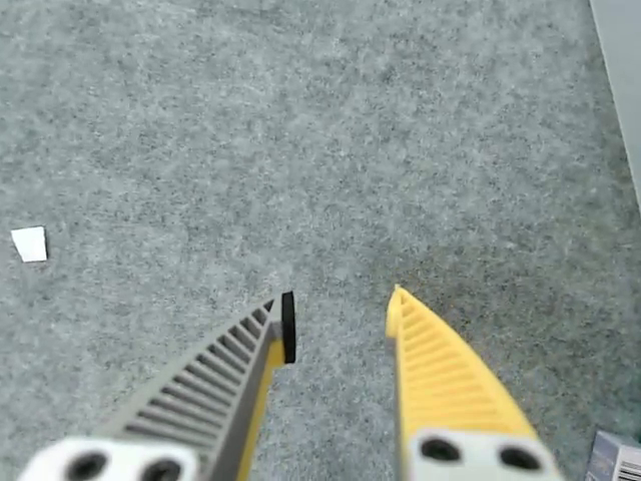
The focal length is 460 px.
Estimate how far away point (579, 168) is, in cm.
18.7
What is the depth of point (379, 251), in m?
0.188
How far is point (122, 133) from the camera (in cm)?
19.1
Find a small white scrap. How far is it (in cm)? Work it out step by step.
Pixel: (29, 244)
Edges: (27, 227), (31, 261)
Size in the image = √((31 − 27)² + (261 − 227)²) = 34 px
Actual size ≈ 1.4 cm
Depth = focal length × actual size ÷ size in the image = 460 × 1.4 ÷ 34 = 18.9 cm
